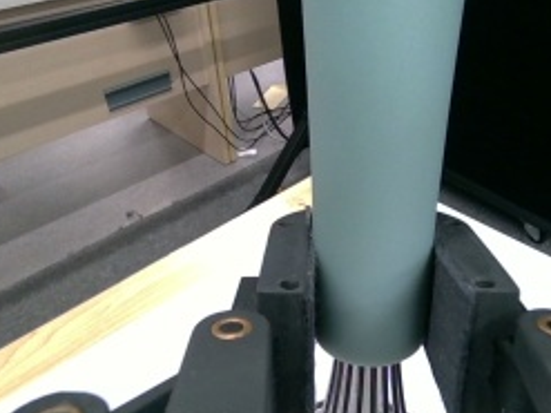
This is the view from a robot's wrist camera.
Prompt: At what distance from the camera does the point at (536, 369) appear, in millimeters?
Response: About 59 mm.

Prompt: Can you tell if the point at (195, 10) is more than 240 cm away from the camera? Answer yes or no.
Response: no

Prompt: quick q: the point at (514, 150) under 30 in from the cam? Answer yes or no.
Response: no

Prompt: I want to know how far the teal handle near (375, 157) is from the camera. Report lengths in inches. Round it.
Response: Close to 3 in.

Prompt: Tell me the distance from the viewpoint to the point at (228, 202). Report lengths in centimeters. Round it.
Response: Its depth is about 168 cm.

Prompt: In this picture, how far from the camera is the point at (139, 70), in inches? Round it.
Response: It's 58 in away.

